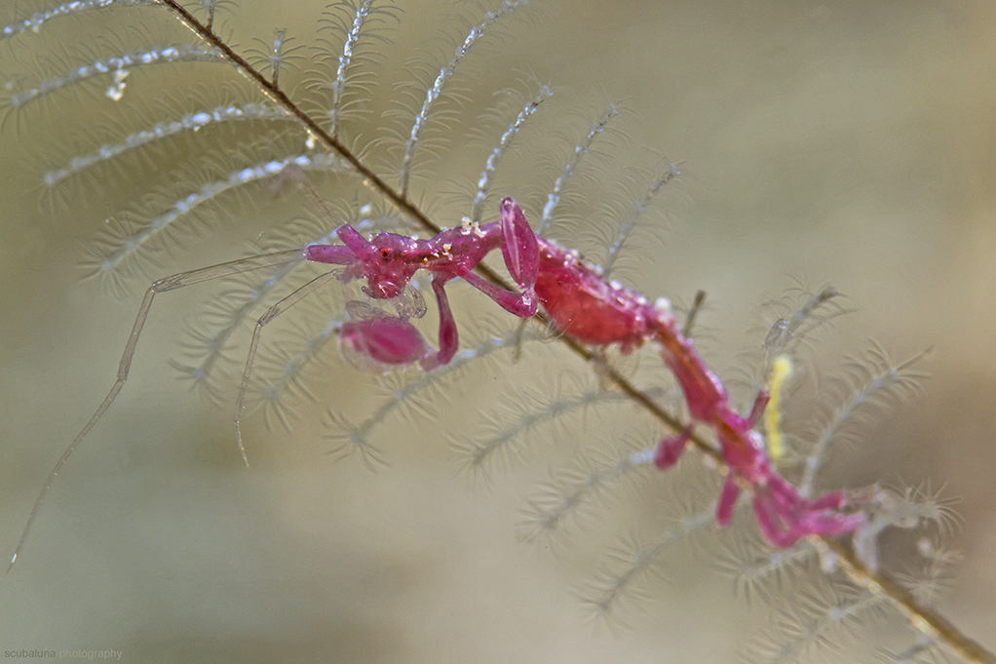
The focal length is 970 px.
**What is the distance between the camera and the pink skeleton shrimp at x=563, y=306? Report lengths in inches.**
Somewhere near 1.0 inches.

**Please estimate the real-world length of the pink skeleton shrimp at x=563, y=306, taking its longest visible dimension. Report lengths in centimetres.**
Best guess, 1.9 centimetres.

